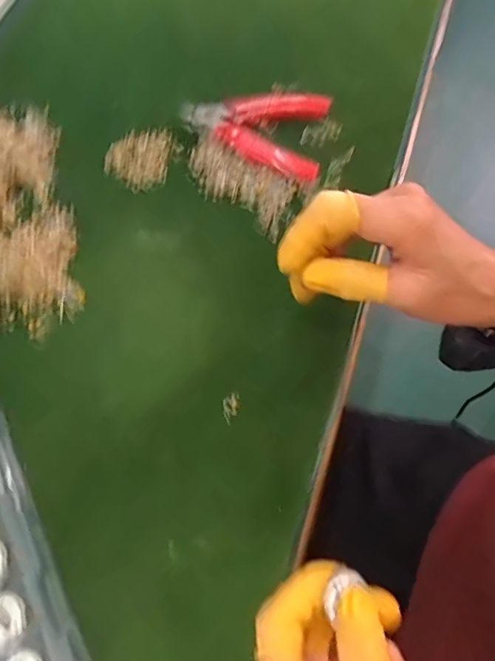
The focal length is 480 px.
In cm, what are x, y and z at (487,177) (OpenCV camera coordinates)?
(70.1, -44.6, 139.5)

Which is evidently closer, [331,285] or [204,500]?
[331,285]

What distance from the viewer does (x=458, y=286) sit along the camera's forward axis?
9.81 inches

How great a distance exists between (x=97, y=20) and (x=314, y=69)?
28.2 centimetres

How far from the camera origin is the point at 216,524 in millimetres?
298

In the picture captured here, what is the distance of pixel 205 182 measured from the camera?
0.382 m

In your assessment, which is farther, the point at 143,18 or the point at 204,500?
the point at 143,18

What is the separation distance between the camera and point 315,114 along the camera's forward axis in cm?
40.5

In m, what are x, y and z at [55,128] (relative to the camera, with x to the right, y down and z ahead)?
(-0.159, -0.167, 0.394)

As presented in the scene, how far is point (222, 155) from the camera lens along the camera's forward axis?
1.266 ft

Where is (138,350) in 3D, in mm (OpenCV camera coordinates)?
(-75, 14, 329)

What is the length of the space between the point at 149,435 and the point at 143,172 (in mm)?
209

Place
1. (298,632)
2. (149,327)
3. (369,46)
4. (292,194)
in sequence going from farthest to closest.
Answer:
(369,46)
(292,194)
(149,327)
(298,632)

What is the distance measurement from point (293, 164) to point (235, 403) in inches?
7.82

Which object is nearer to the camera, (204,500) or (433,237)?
(433,237)

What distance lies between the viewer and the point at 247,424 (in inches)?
12.61

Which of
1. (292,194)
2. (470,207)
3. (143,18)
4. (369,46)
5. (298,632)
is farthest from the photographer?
(470,207)

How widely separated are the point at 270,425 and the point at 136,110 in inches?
20.93

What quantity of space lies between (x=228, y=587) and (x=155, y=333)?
167mm

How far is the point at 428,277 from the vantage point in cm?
24.6

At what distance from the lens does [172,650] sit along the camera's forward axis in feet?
0.882

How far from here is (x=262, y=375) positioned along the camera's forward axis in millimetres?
326

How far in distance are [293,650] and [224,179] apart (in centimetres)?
31.5
